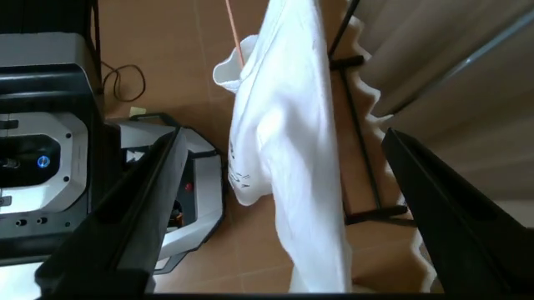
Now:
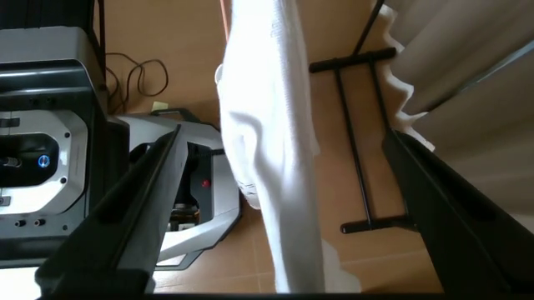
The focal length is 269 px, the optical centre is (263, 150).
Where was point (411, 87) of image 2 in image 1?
[378, 91]
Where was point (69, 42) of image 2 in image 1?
[68, 48]
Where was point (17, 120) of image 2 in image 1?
[16, 122]
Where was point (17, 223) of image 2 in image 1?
[19, 222]
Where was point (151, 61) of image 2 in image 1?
[127, 66]
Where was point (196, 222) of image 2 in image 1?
[179, 226]
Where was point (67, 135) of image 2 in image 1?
[68, 136]
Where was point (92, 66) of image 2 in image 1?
[90, 70]
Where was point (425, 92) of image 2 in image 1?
[390, 96]
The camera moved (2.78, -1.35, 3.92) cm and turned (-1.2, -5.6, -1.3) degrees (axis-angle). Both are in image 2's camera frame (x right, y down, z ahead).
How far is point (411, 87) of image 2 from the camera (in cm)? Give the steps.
Match in image 1: (378, 91)
Lens distortion: small
With the camera's turn undone = (378, 91) rotated by (1.2, 5.6, 1.3) degrees = (413, 85)
Disparity in x = 413 − 411 = 2 px, too small to triangulate
Depth ≈ 120.8 cm
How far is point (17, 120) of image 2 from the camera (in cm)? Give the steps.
Match in image 1: (16, 122)
Lens distortion: small
With the camera's turn undone = (16, 122) rotated by (1.2, 5.6, 1.3) degrees = (61, 114)
Disparity in x = 61 − 17 = 44 px
Pixels from centre = 61 − 263 = -202 px
Depth = (focal length × move right − pixels from centre × move ahead) / disparity = (269 × 2.78 − (-202) × 3.92) / 44 = (747.82 − (-791.84)) / 44 = 1539.66 / 44 = 35.0 cm
